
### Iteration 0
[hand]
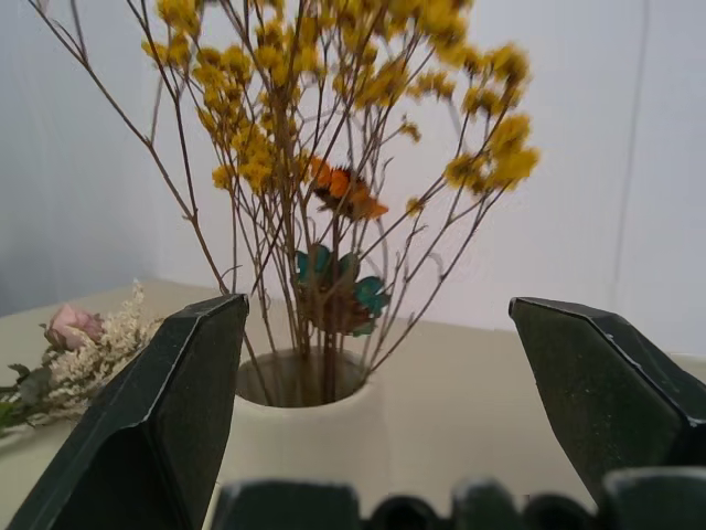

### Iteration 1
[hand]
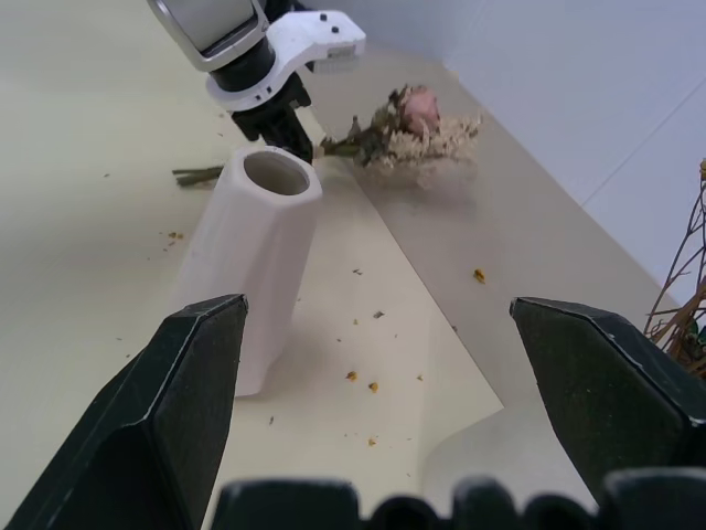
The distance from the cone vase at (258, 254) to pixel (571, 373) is 141 mm.
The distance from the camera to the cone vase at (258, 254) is 194 mm.
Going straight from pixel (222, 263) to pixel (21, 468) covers 133 mm.
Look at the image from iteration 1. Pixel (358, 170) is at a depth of 504 mm.
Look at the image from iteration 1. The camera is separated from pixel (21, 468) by 200 mm.
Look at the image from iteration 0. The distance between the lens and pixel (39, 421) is 369 mm.
